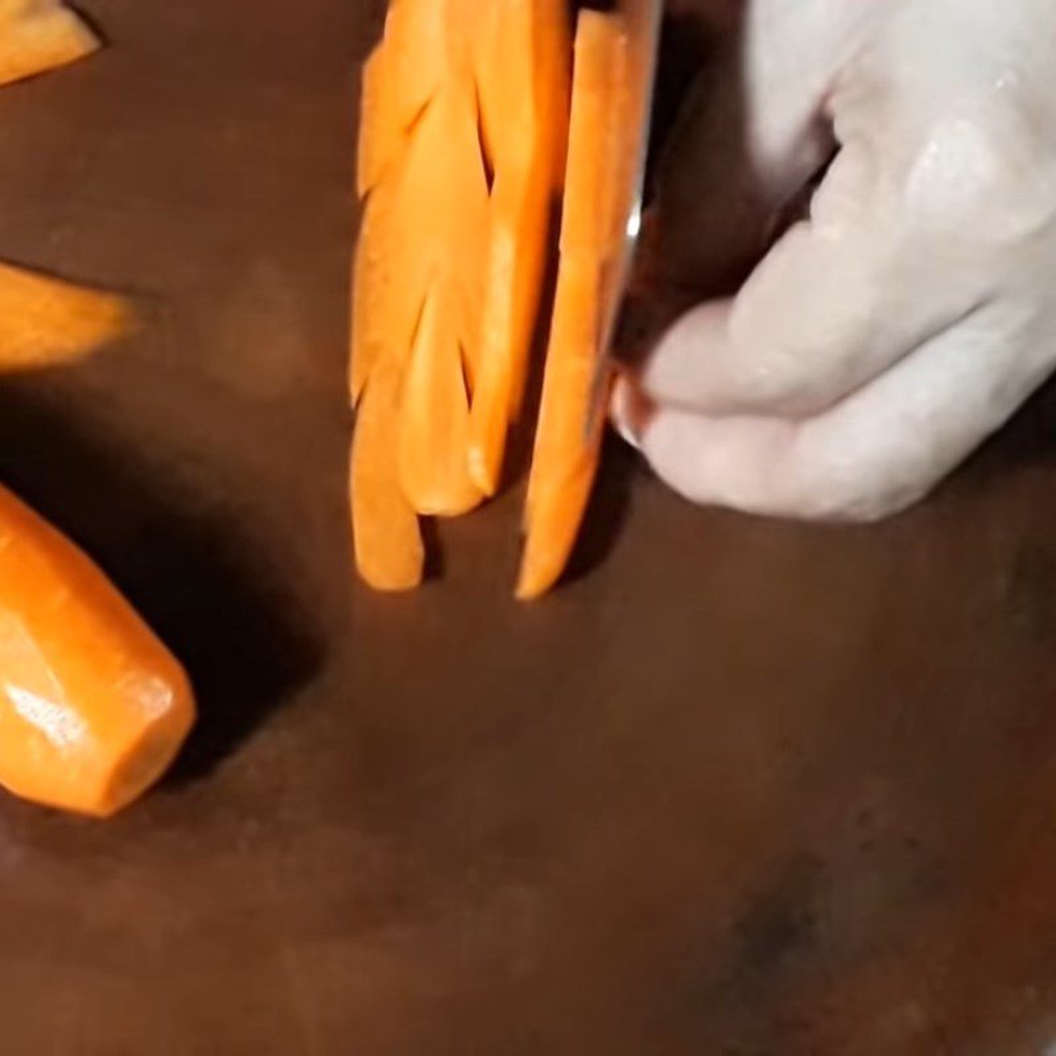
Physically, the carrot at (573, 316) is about 10.0 centimetres in length.
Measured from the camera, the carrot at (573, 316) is 60.2 centimetres away.
